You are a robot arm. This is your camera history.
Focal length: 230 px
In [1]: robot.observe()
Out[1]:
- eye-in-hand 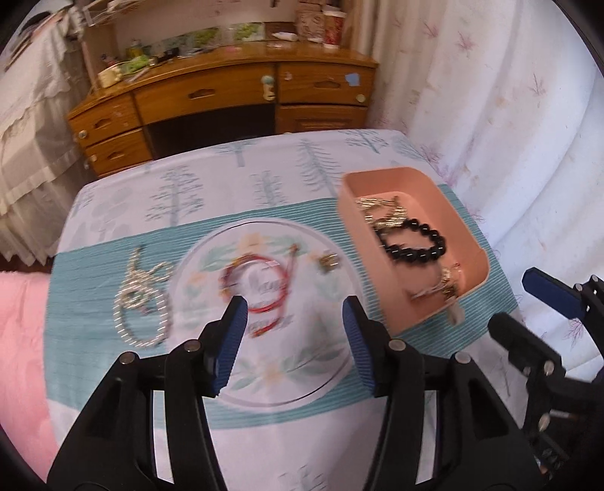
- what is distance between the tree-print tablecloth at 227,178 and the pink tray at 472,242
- 33.0 cm
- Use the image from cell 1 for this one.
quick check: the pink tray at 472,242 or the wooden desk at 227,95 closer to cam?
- the pink tray
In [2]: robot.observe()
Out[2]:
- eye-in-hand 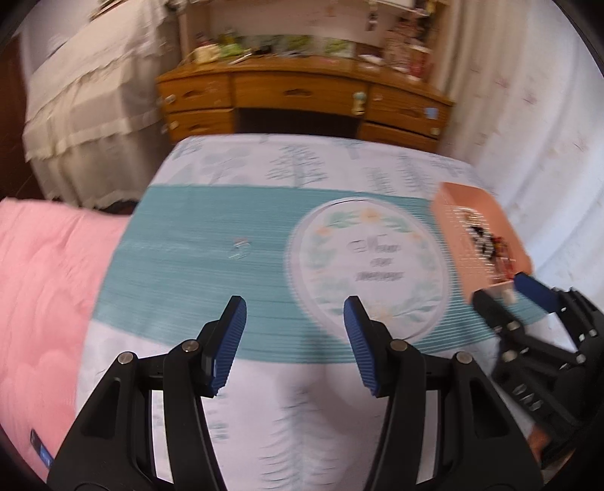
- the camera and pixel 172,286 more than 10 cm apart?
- yes
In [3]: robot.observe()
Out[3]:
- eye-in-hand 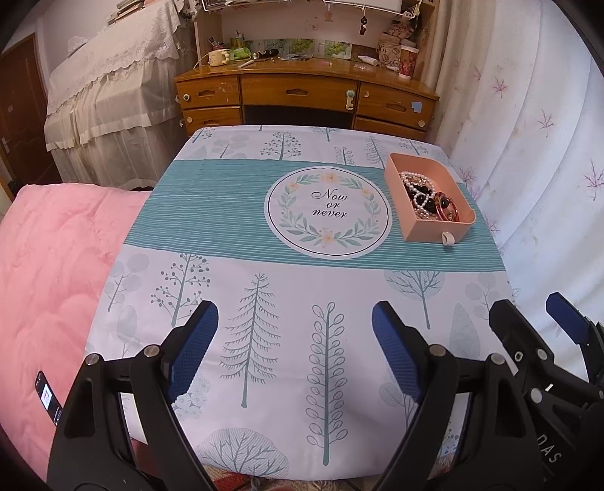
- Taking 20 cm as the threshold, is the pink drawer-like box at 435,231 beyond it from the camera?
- yes
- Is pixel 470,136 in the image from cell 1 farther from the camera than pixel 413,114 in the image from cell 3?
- no
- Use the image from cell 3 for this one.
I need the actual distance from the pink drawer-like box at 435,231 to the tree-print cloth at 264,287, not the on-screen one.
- 25.4 cm
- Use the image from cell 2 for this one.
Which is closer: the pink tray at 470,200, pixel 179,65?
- the pink tray at 470,200
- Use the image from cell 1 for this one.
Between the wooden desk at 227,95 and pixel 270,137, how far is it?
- 43.5 cm
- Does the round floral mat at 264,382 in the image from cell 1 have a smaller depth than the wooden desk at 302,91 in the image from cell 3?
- yes
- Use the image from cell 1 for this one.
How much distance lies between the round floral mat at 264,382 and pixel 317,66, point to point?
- 80.3 cm
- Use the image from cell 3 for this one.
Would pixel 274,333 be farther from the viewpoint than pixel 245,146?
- no
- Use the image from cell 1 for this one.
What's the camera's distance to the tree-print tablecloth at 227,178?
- 31.2 cm
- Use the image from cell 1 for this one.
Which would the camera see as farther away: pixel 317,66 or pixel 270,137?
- pixel 317,66
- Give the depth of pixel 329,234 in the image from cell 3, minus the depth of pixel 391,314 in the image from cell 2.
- 11.5 cm
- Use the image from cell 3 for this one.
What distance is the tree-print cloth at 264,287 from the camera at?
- 27.7 cm
